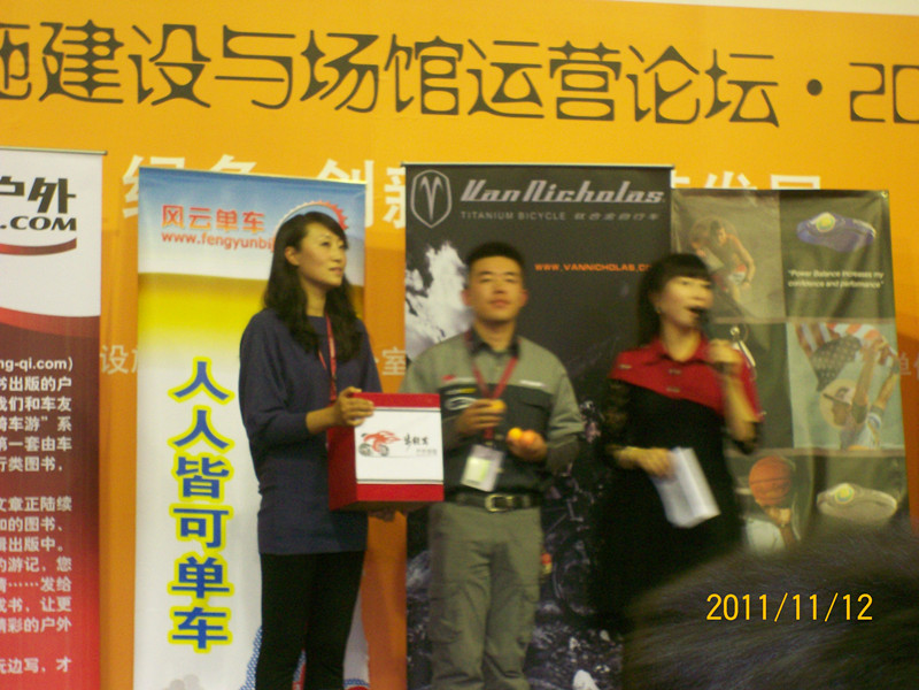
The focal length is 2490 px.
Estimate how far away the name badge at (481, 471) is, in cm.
690.0
